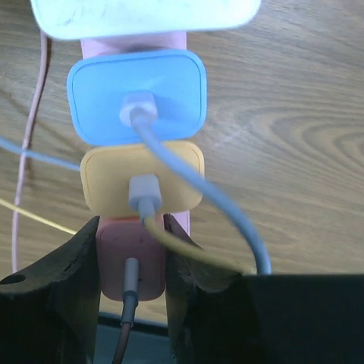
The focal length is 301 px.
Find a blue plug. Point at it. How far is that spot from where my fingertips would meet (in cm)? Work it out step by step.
Where the fingertips would meet: at (134, 222), depth: about 14.9 cm
Blue plug: at (137, 88), depth: about 9.5 cm
Forward = object depth - fingertip depth = 9.5 - 14.9 = -5.4 cm
Right of the fingertips: about 0.3 cm
Down from the fingertips: about -5.0 cm
Total distance = sqrt(forward^2 + right^2 + down^2) = sqrt((-5.4)^2 + 0.3^2 + (-5.0)^2) = 7.4 cm
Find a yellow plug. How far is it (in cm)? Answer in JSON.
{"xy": [142, 178], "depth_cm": 10.7}
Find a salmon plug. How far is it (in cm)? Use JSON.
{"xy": [129, 246], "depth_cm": 11.6}
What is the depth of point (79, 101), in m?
0.101
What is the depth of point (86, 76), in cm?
9.7
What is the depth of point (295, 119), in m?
0.168
